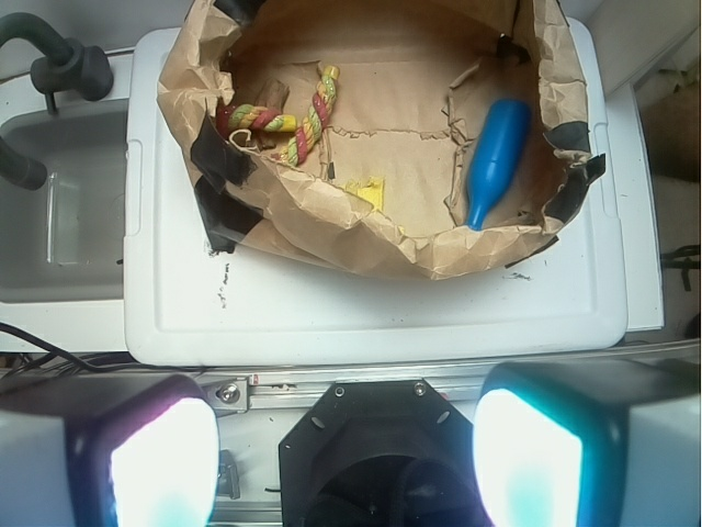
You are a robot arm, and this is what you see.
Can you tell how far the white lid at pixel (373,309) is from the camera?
About 29.2 cm.

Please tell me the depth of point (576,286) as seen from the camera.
About 29.1 cm.

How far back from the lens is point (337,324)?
About 29.3 cm.

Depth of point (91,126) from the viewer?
About 33.1 cm.

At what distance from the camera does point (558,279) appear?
About 29.1 cm.

